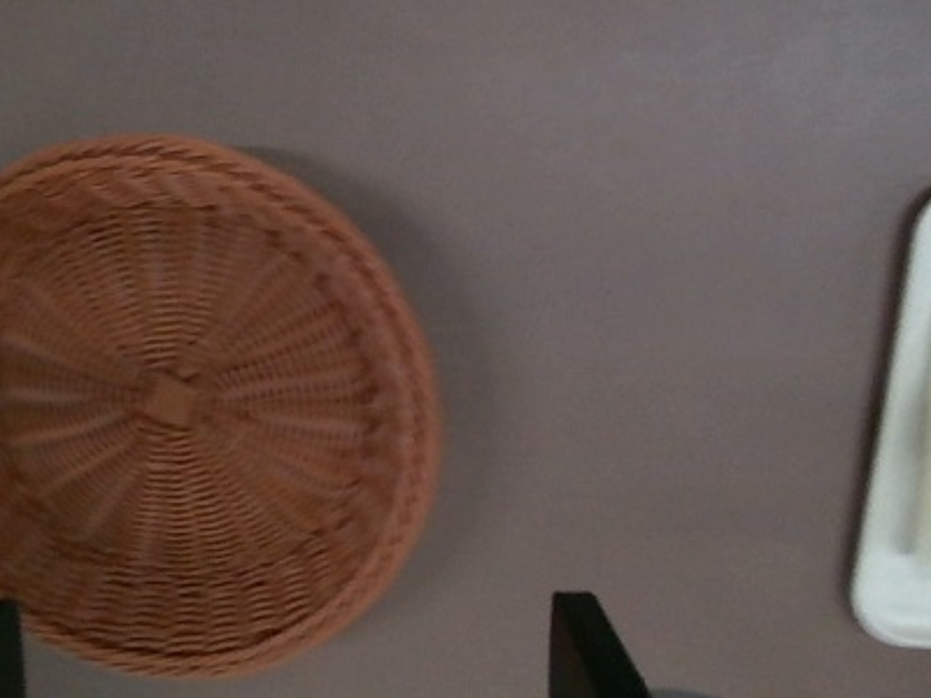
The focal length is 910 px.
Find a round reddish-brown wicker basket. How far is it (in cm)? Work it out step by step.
Pixel: (164, 415)
Opposite edges: (162, 138), (162, 673)
Size in pixels = 673 - 138 = 535 px
True size ≈ 28.7 cm
Distance from the camera = focal length · true size / size in pixels = 910 · 28.7 / 535 = 48.8 cm
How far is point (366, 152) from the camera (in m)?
0.482
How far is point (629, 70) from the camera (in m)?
0.465
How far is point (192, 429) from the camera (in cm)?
50.8
